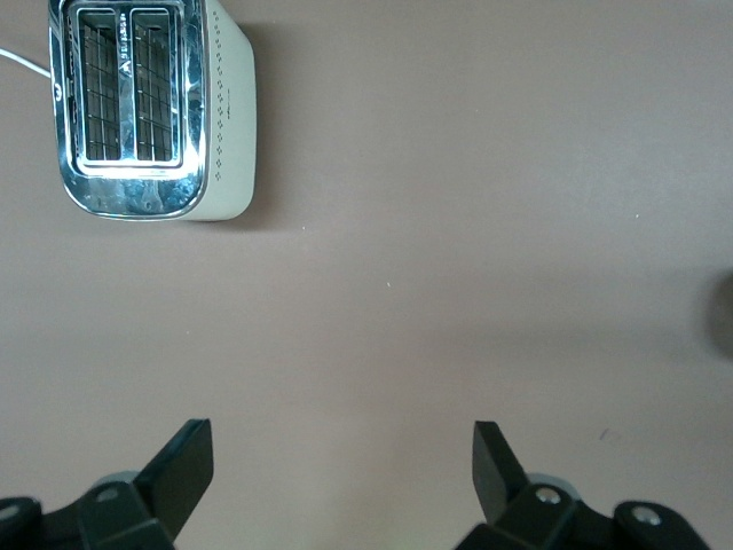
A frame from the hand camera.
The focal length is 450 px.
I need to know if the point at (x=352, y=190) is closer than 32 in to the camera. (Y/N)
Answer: Y.
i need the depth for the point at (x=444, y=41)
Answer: 57.0 cm.
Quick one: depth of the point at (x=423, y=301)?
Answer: 61.1 cm.
